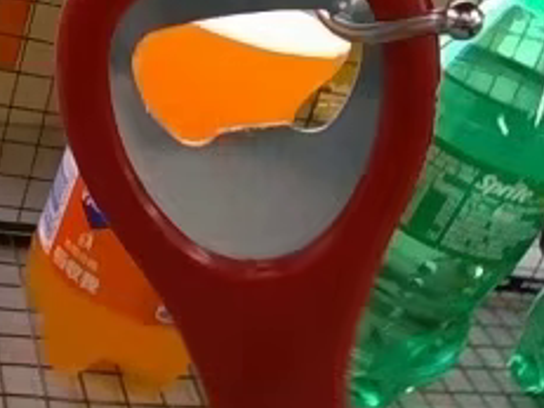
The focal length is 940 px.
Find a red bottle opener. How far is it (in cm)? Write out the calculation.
Location: (255, 232)
Edge pixels: (88, 186), (397, 221)
Size in pixels = √((397 - 88)² + (221 - 186)²) = 311 px
Physical size ≈ 4.0 cm
Depth = focal length · physical size / size in pixels = 940 · 4.0 / 311 = 12.1 cm
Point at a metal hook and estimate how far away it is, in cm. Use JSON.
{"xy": [370, 31], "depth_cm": 10.7}
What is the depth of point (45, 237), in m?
0.276
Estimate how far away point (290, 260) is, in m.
0.120
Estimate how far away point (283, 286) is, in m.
0.121
